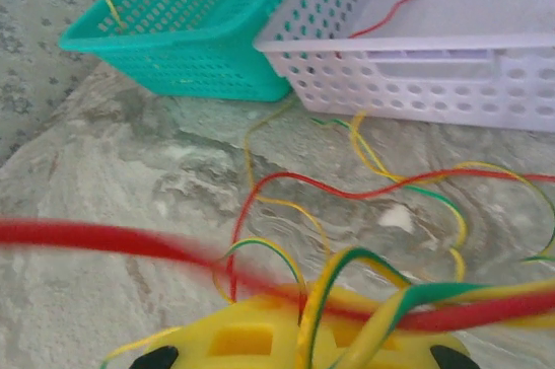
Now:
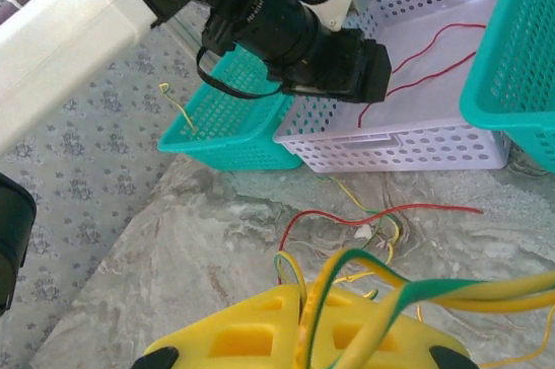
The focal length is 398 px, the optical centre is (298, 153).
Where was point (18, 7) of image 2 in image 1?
moved
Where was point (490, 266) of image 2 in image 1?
out of view
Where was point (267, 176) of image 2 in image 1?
[228, 109]
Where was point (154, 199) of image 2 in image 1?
[55, 123]
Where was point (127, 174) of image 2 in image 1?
[18, 84]
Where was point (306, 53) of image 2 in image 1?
moved
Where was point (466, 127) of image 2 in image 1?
out of view
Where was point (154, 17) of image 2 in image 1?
moved
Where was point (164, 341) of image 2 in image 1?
on the gripper
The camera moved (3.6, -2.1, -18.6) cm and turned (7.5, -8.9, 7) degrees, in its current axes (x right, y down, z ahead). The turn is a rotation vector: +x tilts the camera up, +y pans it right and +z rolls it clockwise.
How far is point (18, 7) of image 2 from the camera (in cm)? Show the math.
In image 1: it moved, so can't triangulate
Estimated depth ~ 23.7 cm
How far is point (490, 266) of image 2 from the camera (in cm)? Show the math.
In image 1: out of view, so can't triangulate
Estimated depth ~ 31.5 cm
